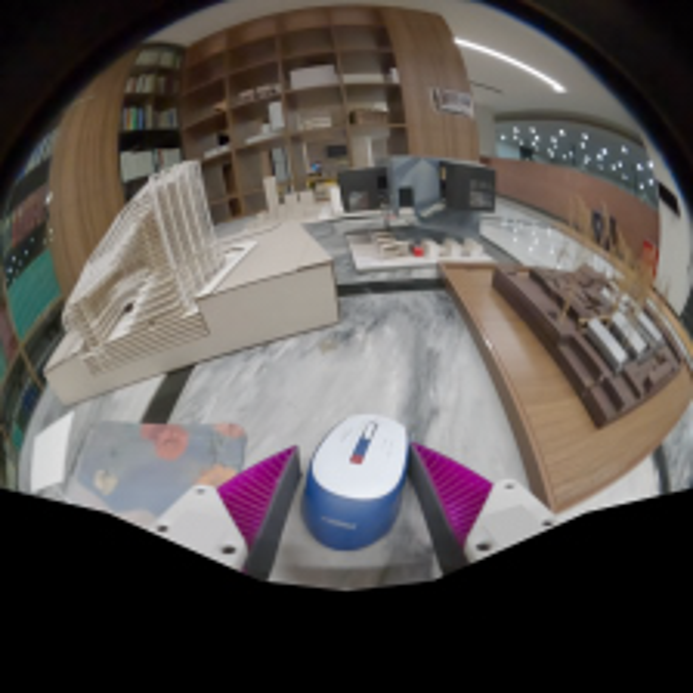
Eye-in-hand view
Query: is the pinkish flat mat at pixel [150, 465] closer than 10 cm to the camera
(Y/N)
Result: N
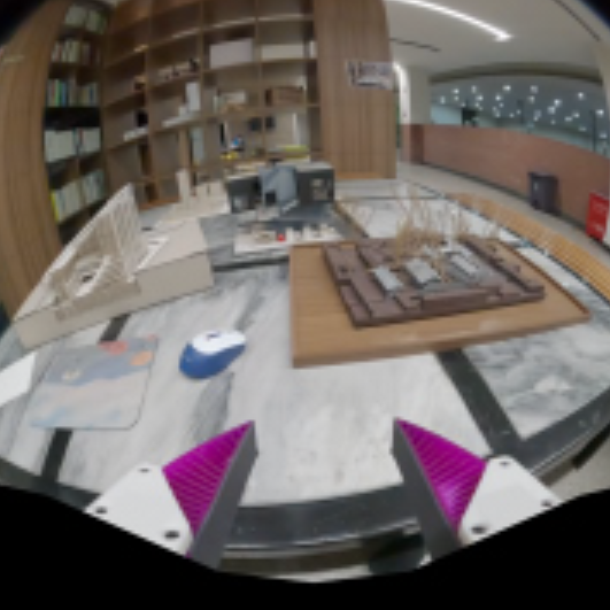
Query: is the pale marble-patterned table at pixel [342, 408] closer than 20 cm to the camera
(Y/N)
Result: N
